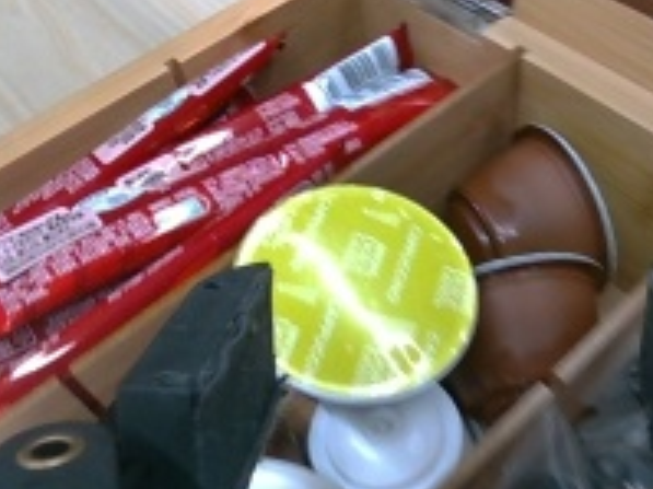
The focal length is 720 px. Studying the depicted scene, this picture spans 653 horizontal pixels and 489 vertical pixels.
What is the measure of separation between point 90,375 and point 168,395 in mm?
99

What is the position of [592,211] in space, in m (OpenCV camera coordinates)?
(0.068, -0.008, 0.178)

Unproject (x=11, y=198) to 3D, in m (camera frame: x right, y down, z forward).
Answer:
(-0.083, -0.012, 0.198)

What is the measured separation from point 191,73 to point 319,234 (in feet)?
0.262

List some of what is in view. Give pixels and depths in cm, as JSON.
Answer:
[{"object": "yellow-topped capsule", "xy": [362, 283], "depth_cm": 15.4}]

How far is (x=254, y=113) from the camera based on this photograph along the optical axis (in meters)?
0.202

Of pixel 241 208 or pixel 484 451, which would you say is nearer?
pixel 484 451

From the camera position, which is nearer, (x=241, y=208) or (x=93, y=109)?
(x=241, y=208)

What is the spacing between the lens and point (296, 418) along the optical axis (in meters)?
0.173

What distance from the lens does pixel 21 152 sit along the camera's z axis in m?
0.195

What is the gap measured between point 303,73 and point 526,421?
14.7 cm

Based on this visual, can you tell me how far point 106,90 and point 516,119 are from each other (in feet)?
0.380

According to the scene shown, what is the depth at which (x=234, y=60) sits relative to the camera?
0.654ft

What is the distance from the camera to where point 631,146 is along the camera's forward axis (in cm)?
17.3

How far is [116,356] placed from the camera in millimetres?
157

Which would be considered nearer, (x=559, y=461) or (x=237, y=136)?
(x=559, y=461)

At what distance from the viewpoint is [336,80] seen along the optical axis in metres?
0.210

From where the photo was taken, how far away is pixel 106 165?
0.190 m
